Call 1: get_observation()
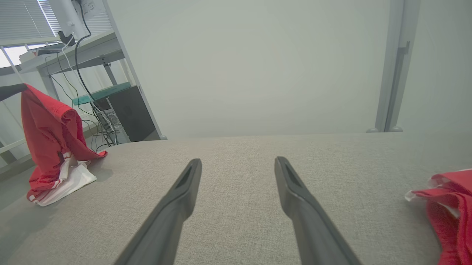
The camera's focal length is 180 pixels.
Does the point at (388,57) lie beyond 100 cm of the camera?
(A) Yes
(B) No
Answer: (B)
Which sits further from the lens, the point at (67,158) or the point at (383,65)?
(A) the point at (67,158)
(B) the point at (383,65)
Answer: (B)
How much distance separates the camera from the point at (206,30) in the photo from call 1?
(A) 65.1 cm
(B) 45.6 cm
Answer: (A)
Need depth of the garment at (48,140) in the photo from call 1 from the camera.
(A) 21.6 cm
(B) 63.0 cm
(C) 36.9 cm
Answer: (C)
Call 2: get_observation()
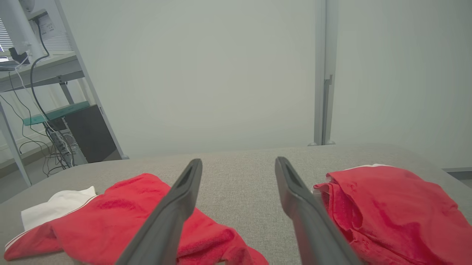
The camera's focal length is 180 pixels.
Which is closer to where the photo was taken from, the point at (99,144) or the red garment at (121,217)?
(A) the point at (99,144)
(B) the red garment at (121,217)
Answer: (B)
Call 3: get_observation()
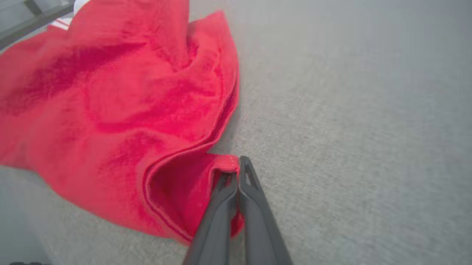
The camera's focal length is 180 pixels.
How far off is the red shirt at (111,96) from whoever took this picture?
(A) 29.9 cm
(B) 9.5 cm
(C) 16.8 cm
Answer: (C)
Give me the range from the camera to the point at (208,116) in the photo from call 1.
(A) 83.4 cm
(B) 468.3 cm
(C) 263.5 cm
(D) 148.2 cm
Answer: (A)
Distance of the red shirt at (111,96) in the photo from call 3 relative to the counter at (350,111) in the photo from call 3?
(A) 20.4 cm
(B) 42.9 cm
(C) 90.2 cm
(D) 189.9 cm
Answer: (A)
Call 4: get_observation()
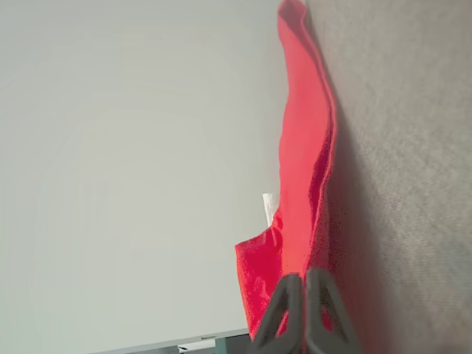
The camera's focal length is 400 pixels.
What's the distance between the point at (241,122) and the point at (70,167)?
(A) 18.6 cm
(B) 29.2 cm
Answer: (B)
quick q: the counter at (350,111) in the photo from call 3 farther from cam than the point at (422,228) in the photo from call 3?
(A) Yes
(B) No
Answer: (A)
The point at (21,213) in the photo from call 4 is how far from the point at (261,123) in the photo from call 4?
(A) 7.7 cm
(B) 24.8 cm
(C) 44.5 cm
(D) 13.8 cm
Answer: (C)
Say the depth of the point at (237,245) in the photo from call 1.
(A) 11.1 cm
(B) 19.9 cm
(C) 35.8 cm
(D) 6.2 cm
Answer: (B)
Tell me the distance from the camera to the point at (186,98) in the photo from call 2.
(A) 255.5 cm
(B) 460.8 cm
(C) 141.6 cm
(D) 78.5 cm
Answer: (D)
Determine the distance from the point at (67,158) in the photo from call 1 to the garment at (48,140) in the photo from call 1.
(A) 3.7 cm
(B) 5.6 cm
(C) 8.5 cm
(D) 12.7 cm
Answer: (B)
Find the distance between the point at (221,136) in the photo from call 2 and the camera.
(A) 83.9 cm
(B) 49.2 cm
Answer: (A)
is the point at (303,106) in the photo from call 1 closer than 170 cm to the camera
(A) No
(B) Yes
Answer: (B)
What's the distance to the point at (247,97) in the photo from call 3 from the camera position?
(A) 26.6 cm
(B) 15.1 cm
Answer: (B)
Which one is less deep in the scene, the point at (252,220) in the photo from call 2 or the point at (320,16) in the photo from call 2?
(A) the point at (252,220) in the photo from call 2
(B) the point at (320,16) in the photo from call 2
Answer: (A)
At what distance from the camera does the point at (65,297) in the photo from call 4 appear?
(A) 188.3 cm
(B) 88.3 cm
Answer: (B)
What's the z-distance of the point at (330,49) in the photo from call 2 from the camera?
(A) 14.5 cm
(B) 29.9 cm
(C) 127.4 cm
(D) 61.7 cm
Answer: (D)
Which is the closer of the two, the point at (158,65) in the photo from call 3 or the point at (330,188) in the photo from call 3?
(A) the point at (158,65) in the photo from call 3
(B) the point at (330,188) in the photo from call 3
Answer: (B)
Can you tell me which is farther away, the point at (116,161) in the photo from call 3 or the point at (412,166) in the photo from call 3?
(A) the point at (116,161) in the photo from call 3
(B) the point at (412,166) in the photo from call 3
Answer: (A)
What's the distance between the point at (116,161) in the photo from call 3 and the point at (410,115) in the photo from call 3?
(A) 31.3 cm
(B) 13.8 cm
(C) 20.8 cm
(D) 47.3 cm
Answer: (C)
